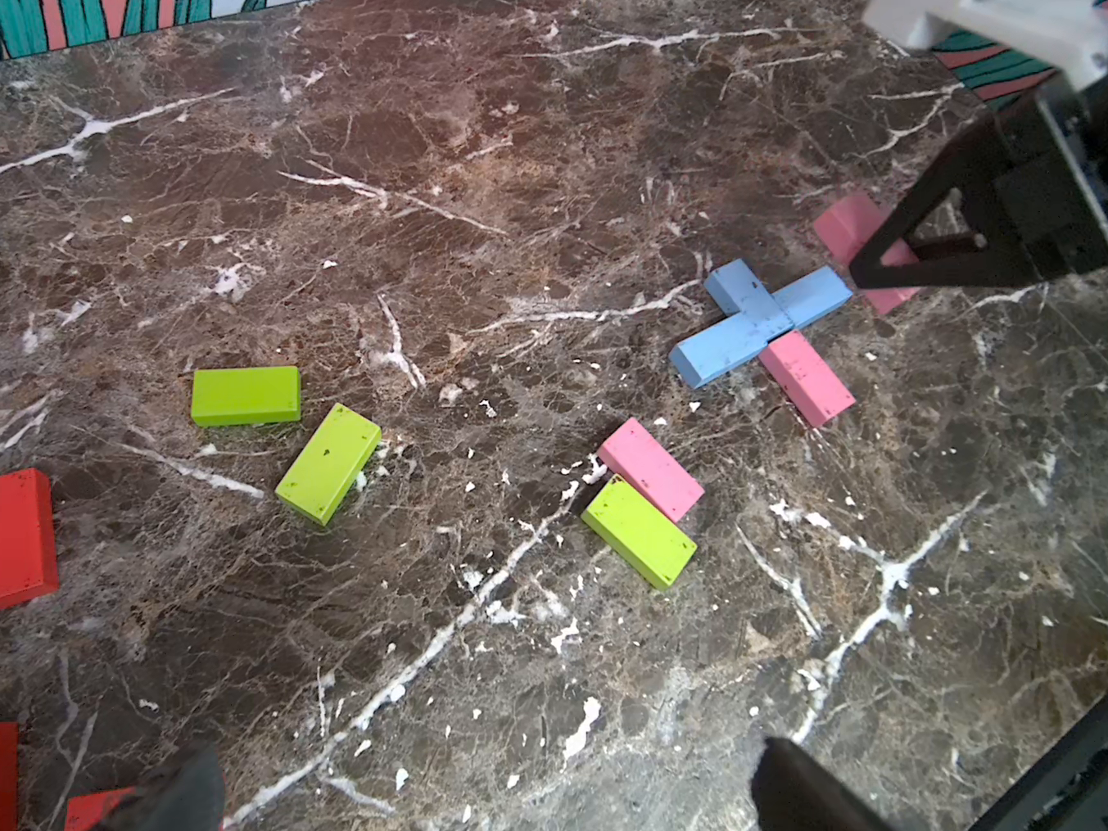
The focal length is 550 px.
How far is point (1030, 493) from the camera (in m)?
0.375
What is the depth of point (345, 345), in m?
0.354
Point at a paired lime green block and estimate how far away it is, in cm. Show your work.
Pixel: (234, 395)
Opposite edges: (193, 398), (300, 394)
Size in pixels = sqrt((300 - 193)^2 + (398 - 394)^2) = 107 px
True size: about 6.0 cm
Depth = focal length * true size / size in pixels = 550 * 6.0 / 107 = 30.8 cm
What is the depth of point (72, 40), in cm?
44.6
